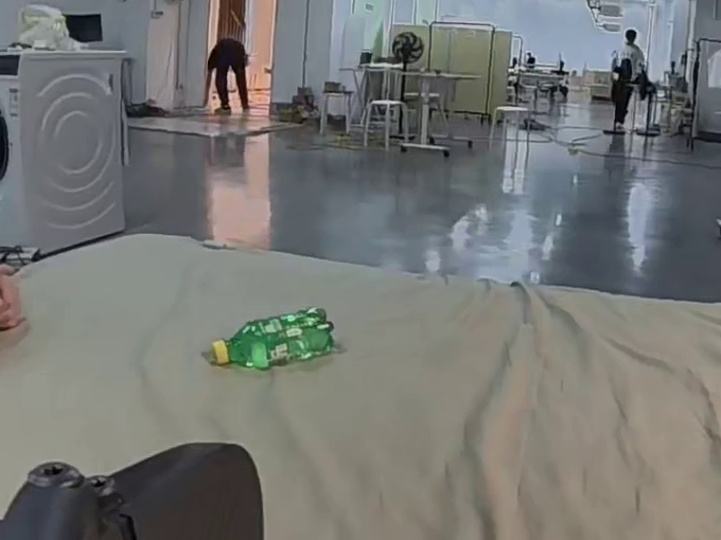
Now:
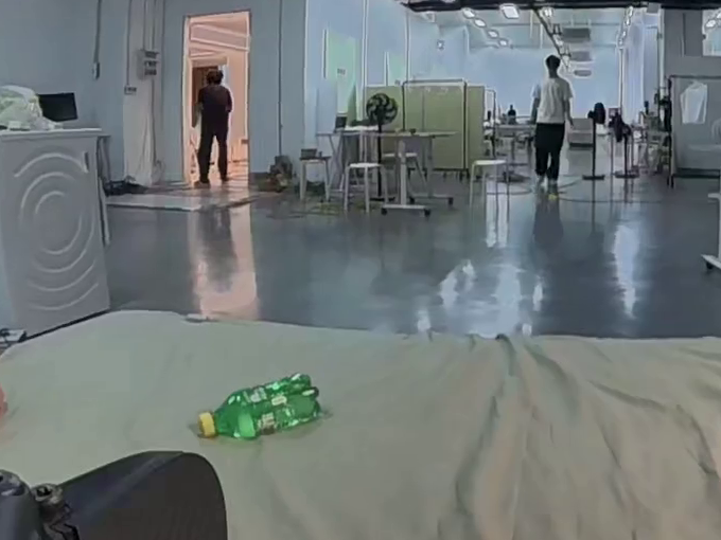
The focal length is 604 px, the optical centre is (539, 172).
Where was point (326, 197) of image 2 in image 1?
[346, 131]
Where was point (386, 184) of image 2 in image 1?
[407, 123]
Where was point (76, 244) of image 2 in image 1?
[95, 165]
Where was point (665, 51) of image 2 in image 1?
[696, 13]
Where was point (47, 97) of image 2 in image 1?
[73, 18]
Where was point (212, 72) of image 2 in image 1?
[239, 0]
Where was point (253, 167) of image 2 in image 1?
[275, 97]
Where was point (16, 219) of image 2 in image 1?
[36, 138]
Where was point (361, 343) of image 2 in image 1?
[376, 280]
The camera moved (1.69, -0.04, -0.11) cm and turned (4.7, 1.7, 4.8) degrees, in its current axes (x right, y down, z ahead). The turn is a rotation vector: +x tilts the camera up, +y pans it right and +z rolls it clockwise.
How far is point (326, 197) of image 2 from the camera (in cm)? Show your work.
In image 1: (346, 131)
Lens distortion: too large to triangulate
Depth ≈ 609.9 cm
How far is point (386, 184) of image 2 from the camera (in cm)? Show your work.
In image 1: (407, 123)
Lens distortion: small
Corrected for the turn = (407, 123) rotated by (-4.7, -1.7, -4.8) degrees = (387, 184)
Shift in x = 387 − 386 = 1 px, too small to triangulate
Depth ≈ 613.7 cm
